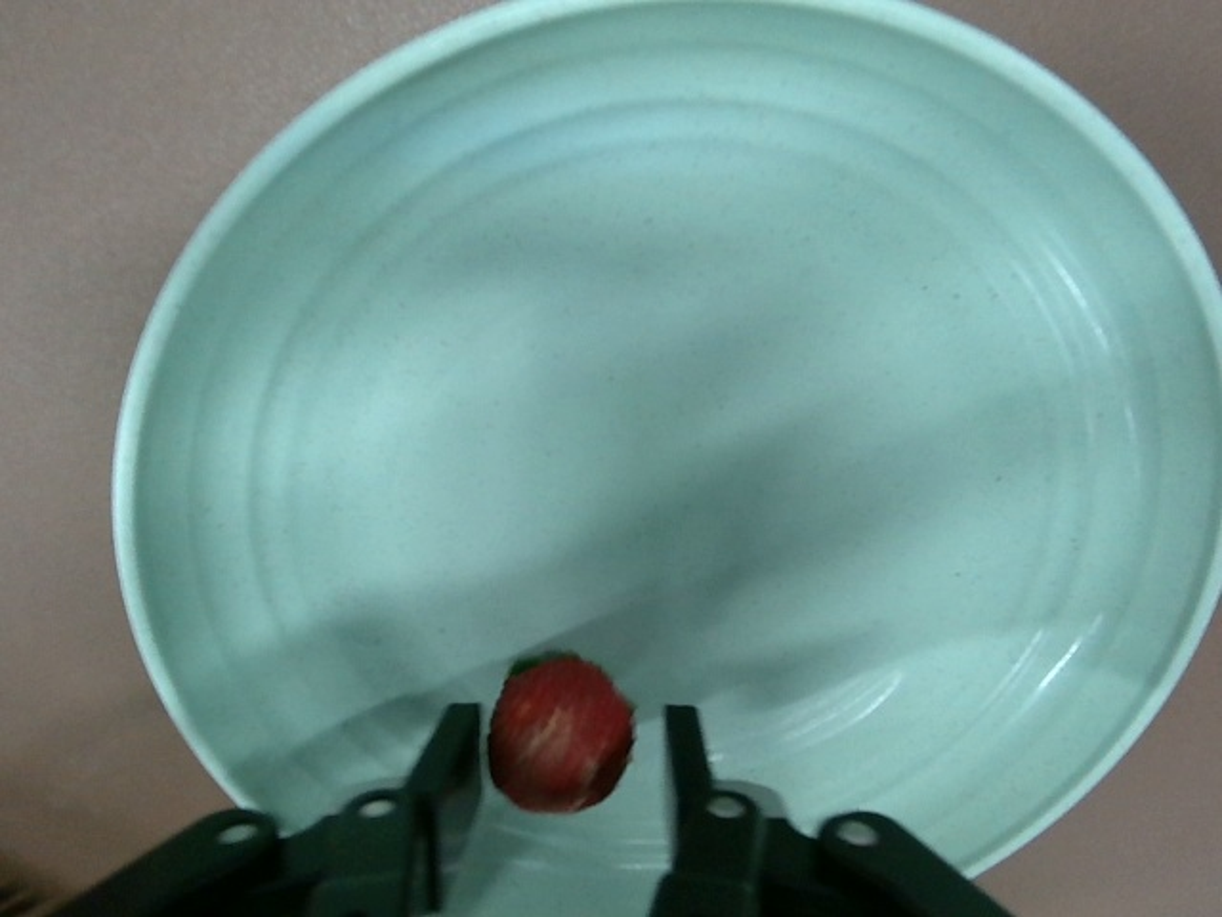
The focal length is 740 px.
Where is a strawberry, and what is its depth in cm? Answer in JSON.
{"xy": [562, 717], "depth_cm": 14.1}
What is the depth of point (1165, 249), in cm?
11.7
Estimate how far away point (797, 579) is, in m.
0.153
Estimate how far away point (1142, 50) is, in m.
0.122
